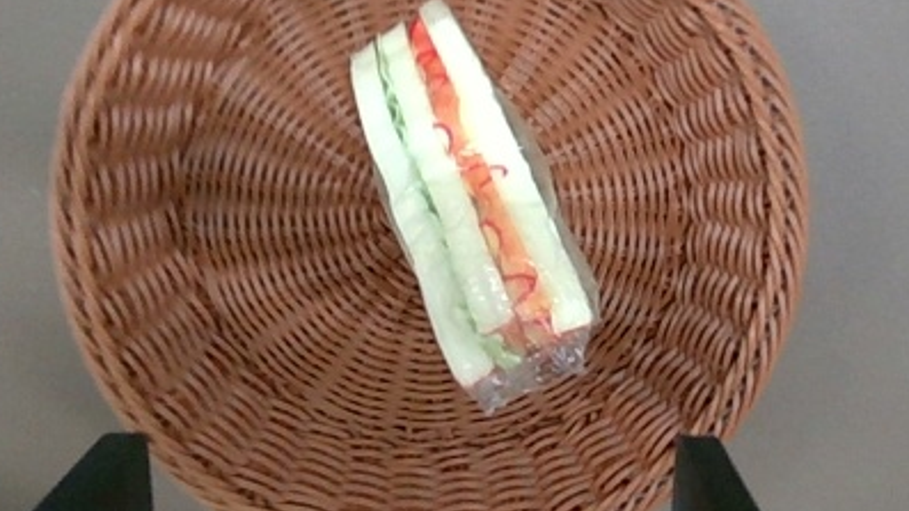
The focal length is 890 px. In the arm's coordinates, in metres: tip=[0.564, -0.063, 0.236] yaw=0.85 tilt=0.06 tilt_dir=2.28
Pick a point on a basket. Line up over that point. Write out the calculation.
Basket: at (241, 301)
Where the gripper would land: (441, 290)
Error right in the picture ≈ -0.090 m
Error up in the picture ≈ -0.029 m
Picture right, in the arm's axes = (cos(yaw), sin(yaw)) = (cos(0.85), sin(0.85)) = (0.660, 0.751)
Picture up, in the arm's axes = (-sin(yaw), cos(yaw)) = (-0.751, 0.660)
Move = error right × picture right + error up × picture up = -0.090 × (0.660, 0.751) + (-0.029) × (-0.751, 0.660) = (-0.038, -0.087) m
New position = tip + move = (0.564, -0.063) + (-0.038, -0.087) = (0.526, -0.150) m
Length of the move = √((-0.038)² + (-0.087)²) = 0.095 m
Lined up to begin with (within 0.02 m)? 0.095 ≥ 0.02, so no
